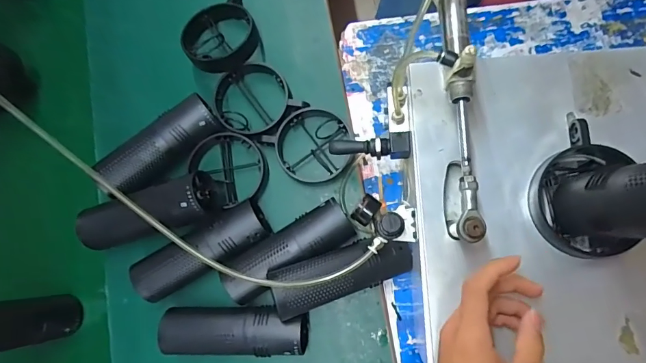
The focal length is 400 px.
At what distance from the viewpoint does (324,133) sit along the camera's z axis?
0.543 meters

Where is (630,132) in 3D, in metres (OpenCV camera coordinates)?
(0.291, -0.047, 0.354)

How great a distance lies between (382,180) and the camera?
542mm

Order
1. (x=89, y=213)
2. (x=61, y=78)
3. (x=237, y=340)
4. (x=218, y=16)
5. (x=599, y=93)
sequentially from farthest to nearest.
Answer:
(x=61, y=78)
(x=218, y=16)
(x=89, y=213)
(x=237, y=340)
(x=599, y=93)

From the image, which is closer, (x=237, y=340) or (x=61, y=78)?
(x=237, y=340)

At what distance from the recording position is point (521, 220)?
1.146 ft

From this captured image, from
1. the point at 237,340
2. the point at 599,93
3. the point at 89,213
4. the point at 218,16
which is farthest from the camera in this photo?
the point at 218,16

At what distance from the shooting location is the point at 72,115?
26.03 inches

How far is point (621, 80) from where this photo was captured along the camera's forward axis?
36.6 cm

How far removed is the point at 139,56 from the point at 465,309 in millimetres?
580

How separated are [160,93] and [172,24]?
10.8 cm

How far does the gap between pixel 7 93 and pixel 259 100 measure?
0.337 metres

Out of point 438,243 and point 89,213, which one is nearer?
point 438,243

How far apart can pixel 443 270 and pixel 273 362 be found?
26.9 cm

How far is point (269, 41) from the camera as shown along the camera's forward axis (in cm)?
59.4

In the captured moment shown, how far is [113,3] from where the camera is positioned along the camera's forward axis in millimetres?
641

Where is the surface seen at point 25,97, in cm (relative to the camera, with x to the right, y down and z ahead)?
(-41.0, -11.5, 61.3)

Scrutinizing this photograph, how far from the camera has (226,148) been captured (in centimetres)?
55.5

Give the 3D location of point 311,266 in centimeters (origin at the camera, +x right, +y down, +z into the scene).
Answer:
(-1.1, 9.6, 45.2)

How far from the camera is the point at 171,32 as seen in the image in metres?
0.636

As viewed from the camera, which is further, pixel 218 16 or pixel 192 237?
pixel 218 16

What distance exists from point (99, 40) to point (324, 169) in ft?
1.275

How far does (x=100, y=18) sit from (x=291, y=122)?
0.338 metres
